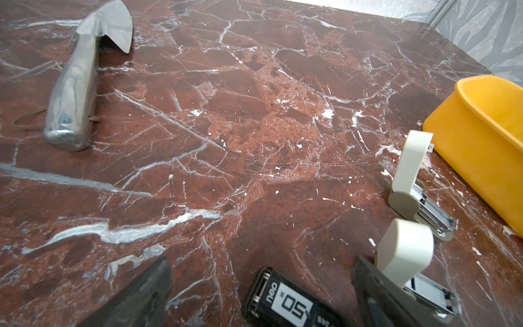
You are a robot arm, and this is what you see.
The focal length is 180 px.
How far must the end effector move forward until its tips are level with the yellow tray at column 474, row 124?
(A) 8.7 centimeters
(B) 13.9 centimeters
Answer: (B) 13.9 centimeters
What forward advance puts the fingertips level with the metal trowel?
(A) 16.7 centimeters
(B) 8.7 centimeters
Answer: (B) 8.7 centimeters
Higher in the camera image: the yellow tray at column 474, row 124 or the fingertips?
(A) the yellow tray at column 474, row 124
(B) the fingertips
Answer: (A) the yellow tray at column 474, row 124
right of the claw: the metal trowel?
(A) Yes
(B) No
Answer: (B) No
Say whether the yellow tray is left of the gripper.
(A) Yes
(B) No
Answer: (B) No
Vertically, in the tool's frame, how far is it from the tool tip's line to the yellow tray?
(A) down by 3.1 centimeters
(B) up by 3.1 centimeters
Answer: (B) up by 3.1 centimeters
